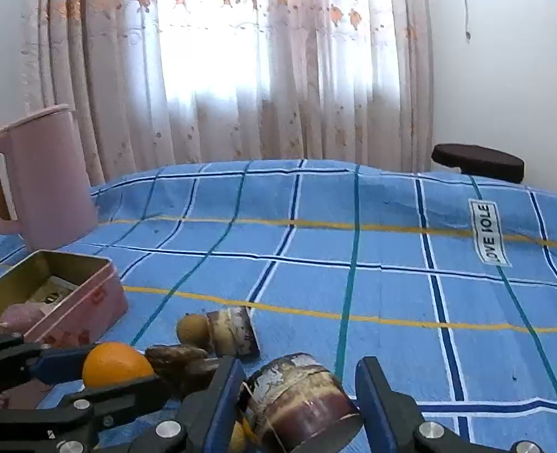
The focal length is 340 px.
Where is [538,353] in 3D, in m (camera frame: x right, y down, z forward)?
(0.184, 0.082, 0.171)

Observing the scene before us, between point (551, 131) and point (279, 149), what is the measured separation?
1.824 m

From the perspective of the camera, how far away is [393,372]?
184 mm

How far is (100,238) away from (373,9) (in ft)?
6.524

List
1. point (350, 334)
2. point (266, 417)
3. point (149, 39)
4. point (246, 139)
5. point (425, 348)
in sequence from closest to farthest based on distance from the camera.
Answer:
point (266, 417) → point (425, 348) → point (350, 334) → point (149, 39) → point (246, 139)

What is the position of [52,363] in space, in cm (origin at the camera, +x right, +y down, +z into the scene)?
(-11.8, 6.4, 13.2)

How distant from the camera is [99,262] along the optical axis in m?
0.273

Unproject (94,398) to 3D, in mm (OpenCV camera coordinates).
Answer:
(-76, 66, 108)

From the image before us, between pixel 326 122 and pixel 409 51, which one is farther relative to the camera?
pixel 409 51

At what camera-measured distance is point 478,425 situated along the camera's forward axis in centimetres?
13.4

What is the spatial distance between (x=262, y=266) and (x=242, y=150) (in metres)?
1.127

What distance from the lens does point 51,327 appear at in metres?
0.196

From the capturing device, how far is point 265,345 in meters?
0.220

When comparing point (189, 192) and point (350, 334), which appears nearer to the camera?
point (350, 334)

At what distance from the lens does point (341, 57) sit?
158.4 centimetres

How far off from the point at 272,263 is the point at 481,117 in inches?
93.04

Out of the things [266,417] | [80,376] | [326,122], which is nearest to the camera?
[266,417]

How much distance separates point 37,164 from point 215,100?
95.8cm

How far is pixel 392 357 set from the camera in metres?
0.197

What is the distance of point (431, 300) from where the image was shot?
0.811 ft

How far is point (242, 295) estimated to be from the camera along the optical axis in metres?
0.279

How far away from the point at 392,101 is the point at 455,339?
2014mm

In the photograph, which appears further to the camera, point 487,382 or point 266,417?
point 487,382
